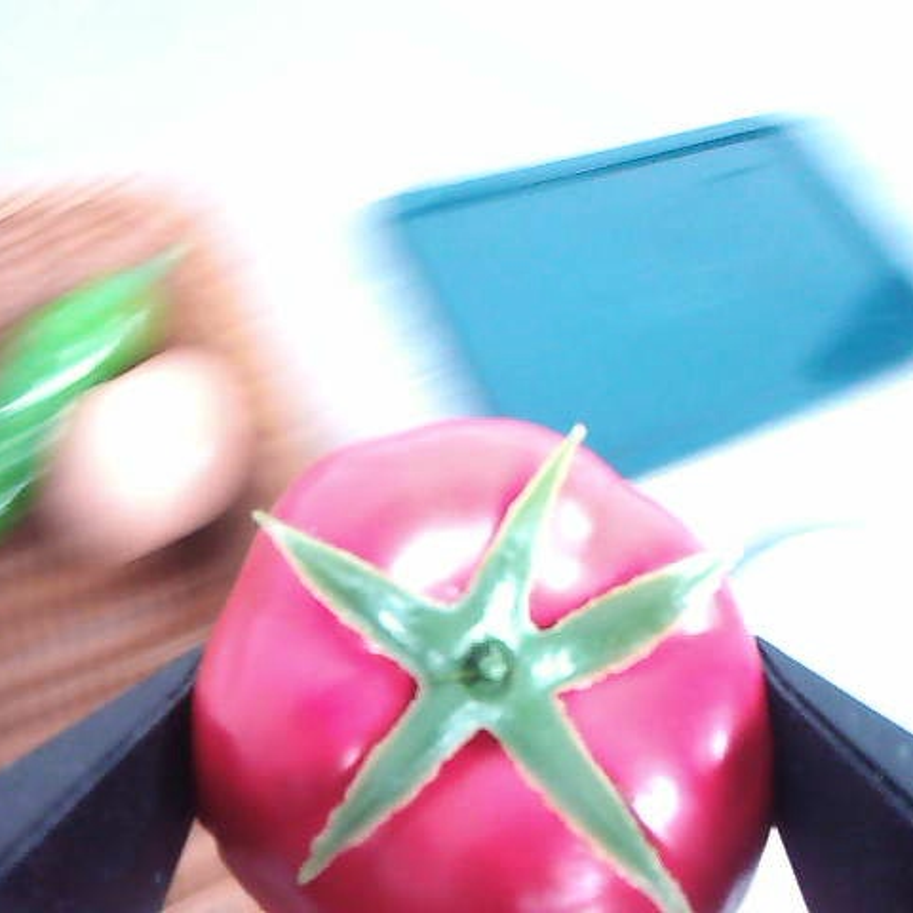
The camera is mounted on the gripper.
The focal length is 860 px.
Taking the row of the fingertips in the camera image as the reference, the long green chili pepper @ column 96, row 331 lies above it.
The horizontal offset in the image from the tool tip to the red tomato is 2 centimetres to the left.
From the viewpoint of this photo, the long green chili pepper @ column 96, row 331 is 28 centimetres away.
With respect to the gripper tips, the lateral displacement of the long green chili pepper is 13 centimetres to the left.
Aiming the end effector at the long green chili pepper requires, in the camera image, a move up.
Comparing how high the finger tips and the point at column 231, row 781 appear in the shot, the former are higher.
